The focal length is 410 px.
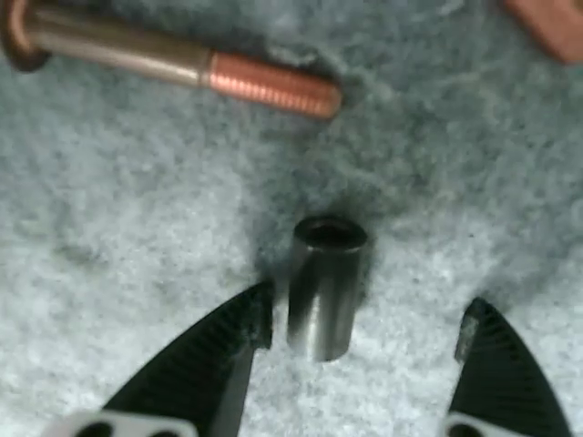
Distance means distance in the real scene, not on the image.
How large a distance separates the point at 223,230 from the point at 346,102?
0.150 feet

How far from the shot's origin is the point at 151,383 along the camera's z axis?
0.084 metres

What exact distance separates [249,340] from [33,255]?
67 mm

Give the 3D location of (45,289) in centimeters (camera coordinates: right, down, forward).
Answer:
(-7.5, 2.1, 12.1)

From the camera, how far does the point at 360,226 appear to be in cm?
10.6

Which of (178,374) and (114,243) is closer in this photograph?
(178,374)

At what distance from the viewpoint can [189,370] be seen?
0.290 feet

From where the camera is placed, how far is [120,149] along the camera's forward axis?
102mm

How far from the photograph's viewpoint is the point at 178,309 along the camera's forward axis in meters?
0.120

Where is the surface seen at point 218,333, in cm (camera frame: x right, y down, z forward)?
(-2.0, 2.7, 9.8)

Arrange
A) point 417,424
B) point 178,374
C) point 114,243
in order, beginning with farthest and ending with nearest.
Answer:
point 417,424 > point 114,243 > point 178,374

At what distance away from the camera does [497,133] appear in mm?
94

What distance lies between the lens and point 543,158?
0.096m

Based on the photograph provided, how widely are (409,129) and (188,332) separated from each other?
7.1 centimetres

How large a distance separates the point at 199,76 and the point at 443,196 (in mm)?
63

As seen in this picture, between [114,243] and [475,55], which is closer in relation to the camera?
[475,55]

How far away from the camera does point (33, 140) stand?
0.338 feet

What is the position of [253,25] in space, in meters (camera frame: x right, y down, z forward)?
(-0.010, -0.041, 0.089)

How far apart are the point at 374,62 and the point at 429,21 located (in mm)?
13

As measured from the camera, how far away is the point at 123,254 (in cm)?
11.4

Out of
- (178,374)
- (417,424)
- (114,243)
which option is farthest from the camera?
(417,424)

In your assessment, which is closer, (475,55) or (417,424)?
(475,55)

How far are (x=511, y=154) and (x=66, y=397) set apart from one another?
0.156 meters
